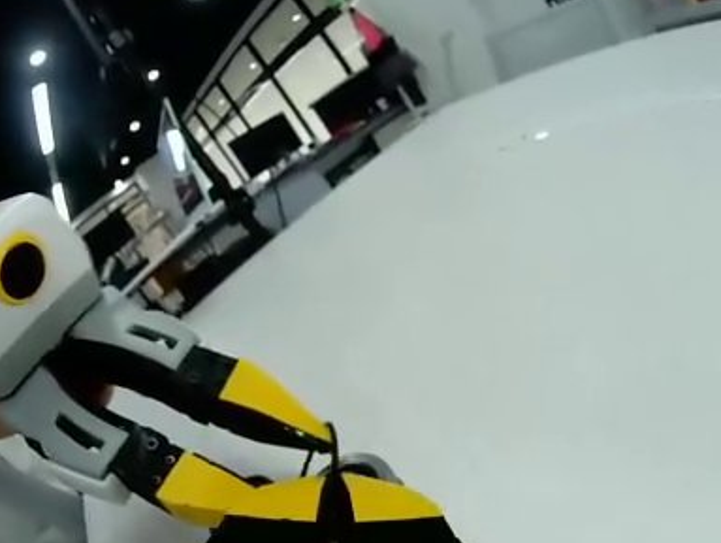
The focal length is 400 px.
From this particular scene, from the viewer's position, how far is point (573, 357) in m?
0.15

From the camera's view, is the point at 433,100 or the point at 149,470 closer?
the point at 149,470

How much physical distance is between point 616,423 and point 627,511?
0.04 metres

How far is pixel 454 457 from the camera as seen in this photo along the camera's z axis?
0.14m

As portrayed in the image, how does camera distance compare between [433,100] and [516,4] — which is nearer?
[516,4]

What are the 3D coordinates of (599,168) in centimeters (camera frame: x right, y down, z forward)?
(19.6, -8.3, 27.5)

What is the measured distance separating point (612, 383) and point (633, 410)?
1.7 cm

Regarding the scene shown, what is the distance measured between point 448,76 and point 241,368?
7.832 ft

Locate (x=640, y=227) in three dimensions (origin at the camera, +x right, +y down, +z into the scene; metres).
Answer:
(0.163, -0.026, 0.189)

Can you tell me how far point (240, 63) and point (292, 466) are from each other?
4490mm

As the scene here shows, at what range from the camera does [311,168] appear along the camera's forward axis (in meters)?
2.10

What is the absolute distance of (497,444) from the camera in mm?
137

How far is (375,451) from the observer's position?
0.553 feet

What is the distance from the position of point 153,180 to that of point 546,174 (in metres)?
4.63

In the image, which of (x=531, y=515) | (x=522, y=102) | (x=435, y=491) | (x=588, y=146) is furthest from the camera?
(x=522, y=102)

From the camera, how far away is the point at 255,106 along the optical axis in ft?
13.26

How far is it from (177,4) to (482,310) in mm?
3553

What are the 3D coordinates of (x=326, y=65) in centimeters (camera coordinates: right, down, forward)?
(-29.0, -191.6, 333.5)

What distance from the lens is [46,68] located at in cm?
189.2

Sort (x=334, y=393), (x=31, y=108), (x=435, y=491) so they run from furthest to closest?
(x=31, y=108) → (x=334, y=393) → (x=435, y=491)

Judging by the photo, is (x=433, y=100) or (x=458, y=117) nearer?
(x=458, y=117)

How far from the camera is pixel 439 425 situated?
163mm

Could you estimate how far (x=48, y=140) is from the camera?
8.106ft
